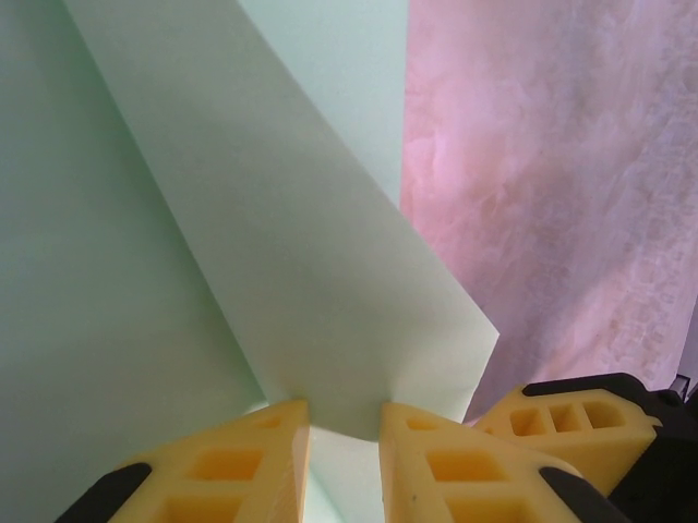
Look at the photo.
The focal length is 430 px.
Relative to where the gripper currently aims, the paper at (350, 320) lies 0.1 centimetres to the right and 2.2 centimetres up.
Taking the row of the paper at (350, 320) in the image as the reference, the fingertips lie below it.
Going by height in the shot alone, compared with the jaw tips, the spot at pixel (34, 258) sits higher.
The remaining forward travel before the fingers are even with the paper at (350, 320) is 0.6 centimetres.
